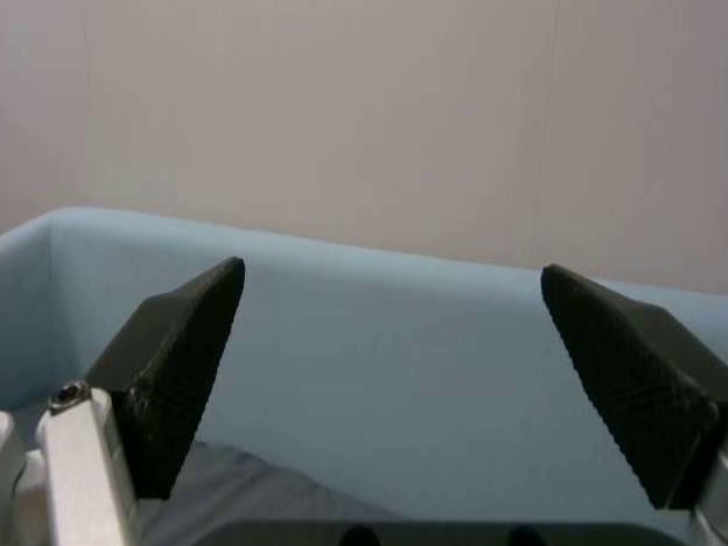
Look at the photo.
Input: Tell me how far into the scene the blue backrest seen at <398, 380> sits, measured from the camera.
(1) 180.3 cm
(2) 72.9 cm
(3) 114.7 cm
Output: (2)
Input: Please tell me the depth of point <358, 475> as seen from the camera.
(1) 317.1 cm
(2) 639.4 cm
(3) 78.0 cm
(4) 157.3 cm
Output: (3)
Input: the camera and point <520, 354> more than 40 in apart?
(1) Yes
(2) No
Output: (2)
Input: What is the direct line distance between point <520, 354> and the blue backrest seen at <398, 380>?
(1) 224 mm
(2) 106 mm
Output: (1)
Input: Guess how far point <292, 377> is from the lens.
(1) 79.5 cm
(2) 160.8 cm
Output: (1)
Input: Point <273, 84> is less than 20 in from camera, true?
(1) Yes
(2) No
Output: (2)
